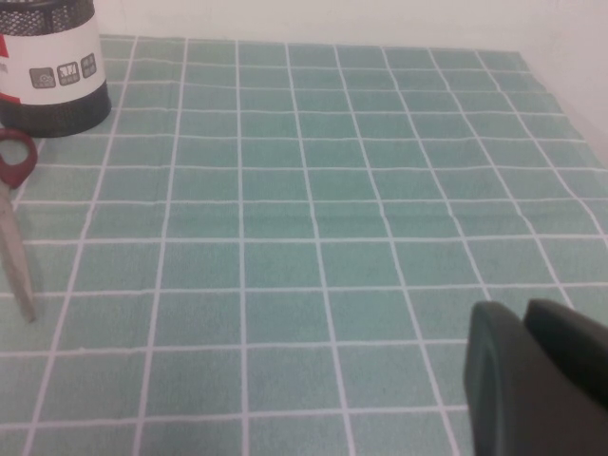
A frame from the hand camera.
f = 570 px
the surface at column 97, row 119–the surface at column 468, row 206 distance (centimeters): 28
the surface at column 132, row 100–the surface at column 311, row 60 distance (centimeters): 18
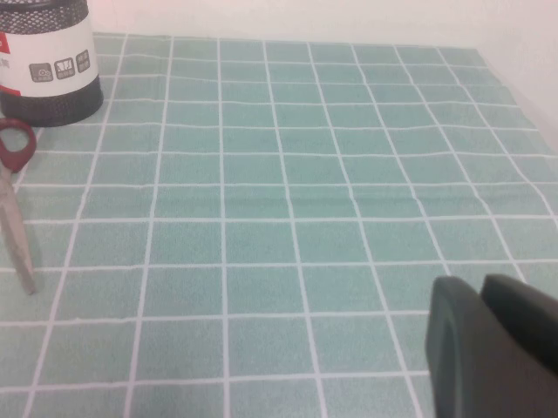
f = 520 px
the scissors seen at column 14, row 201–the surface at column 404, row 296 distance (centimeters): 26
the surface at column 65, row 149–the surface at column 289, row 116 distance (centimeters): 19
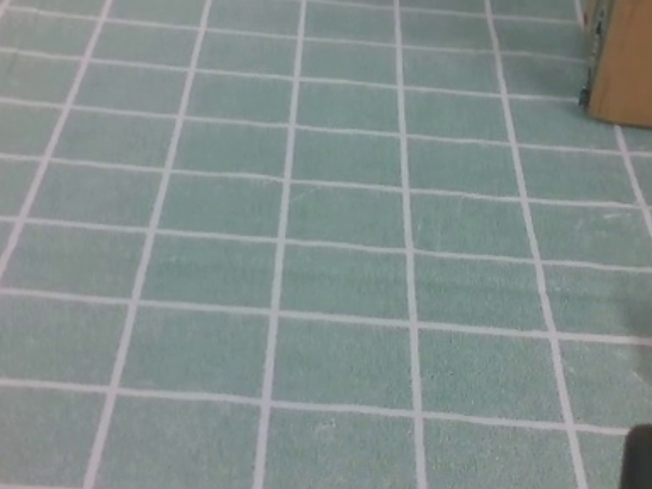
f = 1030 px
the surface at column 248, row 185–the surface at column 87, row 337 distance (centimeters): 10
the surface at column 309, row 267–the surface at column 359, row 224 distance (centimeters): 3
